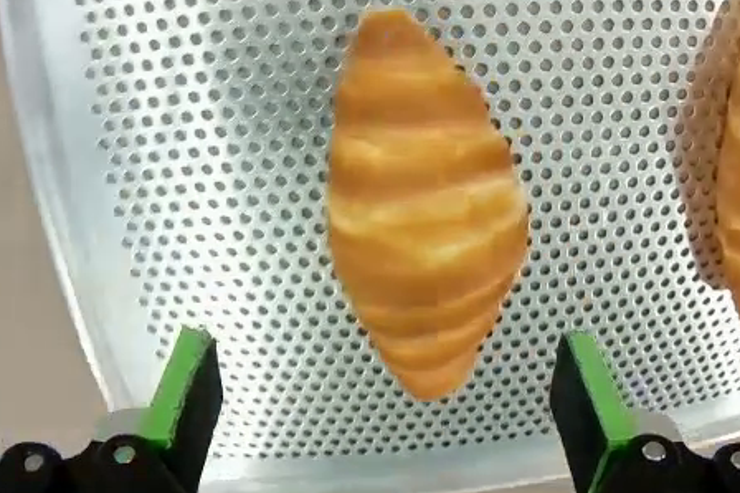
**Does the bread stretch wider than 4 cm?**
Yep.

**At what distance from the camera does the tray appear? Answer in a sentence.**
I'd estimate 20.0 cm.

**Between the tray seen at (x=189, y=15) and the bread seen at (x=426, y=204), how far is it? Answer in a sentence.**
I get 10.7 cm.

